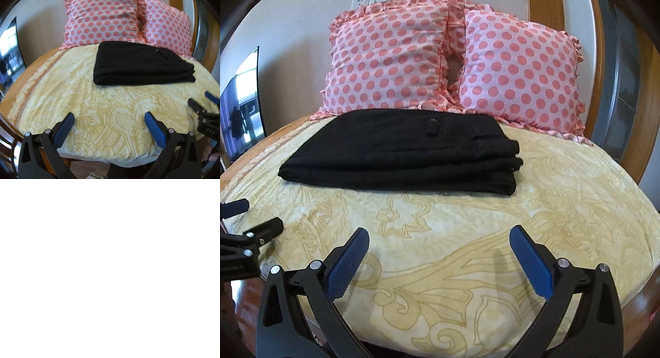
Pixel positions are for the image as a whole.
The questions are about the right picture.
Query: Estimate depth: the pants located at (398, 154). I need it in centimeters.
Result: Roughly 17.1 centimeters.
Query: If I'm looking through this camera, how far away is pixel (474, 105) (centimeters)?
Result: Depth: 41.3 centimeters.
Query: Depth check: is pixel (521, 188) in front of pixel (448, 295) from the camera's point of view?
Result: no
